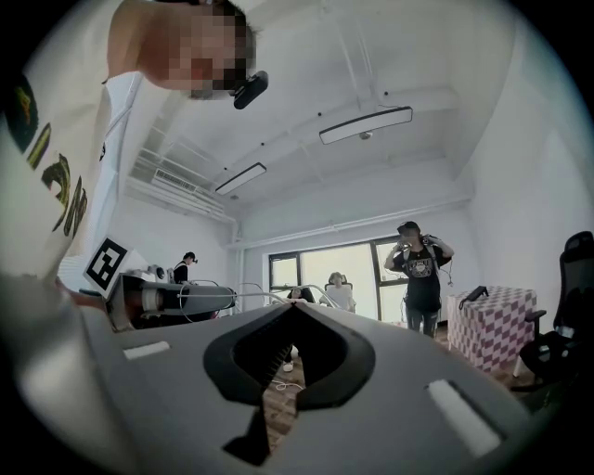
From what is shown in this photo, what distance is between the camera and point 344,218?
274.6 cm

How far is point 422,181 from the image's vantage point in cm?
213.4

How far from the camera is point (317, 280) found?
123.86 inches

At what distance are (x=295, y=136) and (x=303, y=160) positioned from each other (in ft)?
1.866

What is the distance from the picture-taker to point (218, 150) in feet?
7.234

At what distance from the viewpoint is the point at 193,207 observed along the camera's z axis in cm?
300.6

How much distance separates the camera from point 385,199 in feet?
8.042

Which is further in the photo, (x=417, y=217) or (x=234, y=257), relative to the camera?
(x=234, y=257)

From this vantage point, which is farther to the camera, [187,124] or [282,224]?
[282,224]

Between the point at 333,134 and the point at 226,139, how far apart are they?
70.15 inches

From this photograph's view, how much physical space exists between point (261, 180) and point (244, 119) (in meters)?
1.552

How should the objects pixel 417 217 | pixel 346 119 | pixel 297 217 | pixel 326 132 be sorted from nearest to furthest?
pixel 326 132, pixel 346 119, pixel 417 217, pixel 297 217

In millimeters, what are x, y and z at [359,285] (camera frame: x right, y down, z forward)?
(1301, 1054, 2703)

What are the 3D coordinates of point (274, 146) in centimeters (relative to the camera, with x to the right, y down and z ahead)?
(-41.5, -160.3, 227.5)

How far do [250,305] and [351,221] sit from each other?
339.6cm

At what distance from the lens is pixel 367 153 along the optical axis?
7.925ft

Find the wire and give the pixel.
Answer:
[264, 293]

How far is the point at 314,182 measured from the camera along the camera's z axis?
3.321m
